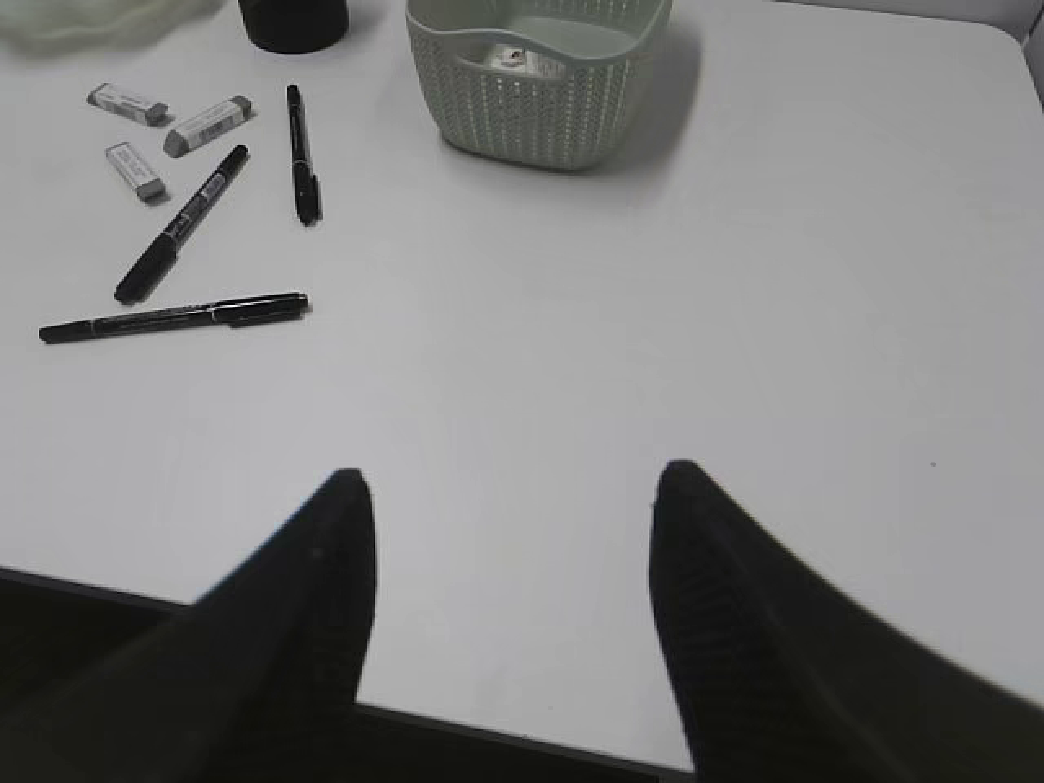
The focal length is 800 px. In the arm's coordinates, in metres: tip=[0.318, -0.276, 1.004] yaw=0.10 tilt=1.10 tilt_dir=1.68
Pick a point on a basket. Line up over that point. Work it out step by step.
Basket: pixel (534, 82)
Where the gripper would land: below the image
Offset right in the image: about 0.016 m
Offset up in the image: about 0.355 m
Image right, in the arm's axes = (cos(yaw), sin(yaw)) = (cos(0.10), sin(0.10)) = (0.995, 0.100)
Image up, in the arm's axes = (-sin(yaw), cos(yaw)) = (-0.100, 0.995)
Move = offset right * image right + offset up * image up = 0.016 * (0.995, 0.100) + 0.355 * (-0.100, 0.995) = (-0.020, 0.355) m
New position = tip + move = (0.318, -0.276) + (-0.020, 0.355) = (0.298, 0.079) m
Distance to move = sqrt((-0.020)^2 + 0.355^2) = 0.356 m
Already lined up (within 0.02 m)? 0.356 >= 0.02, so no
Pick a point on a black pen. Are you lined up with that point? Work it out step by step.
Black pen: pixel (157, 260)
Where the gripper would land: below the image
Offset right in the image: about -0.199 m
Offset up in the image: about 0.277 m
Image right, in the arm's axes = (cos(yaw), sin(yaw)) = (cos(0.10), sin(0.10)) = (0.995, 0.100)
Image up, in the arm's axes = (-sin(yaw), cos(yaw)) = (-0.100, 0.995)
Move = offset right * image right + offset up * image up = -0.199 * (0.995, 0.100) + 0.277 * (-0.100, 0.995) = (-0.226, 0.256) m
New position = tip + move = (0.318, -0.276) + (-0.226, 0.256) = (0.092, -0.020) m
Distance to move = sqrt((-0.226)^2 + 0.256^2) = 0.341 m
Lined up (within 0.02 m)? 0.341 >= 0.02, so no
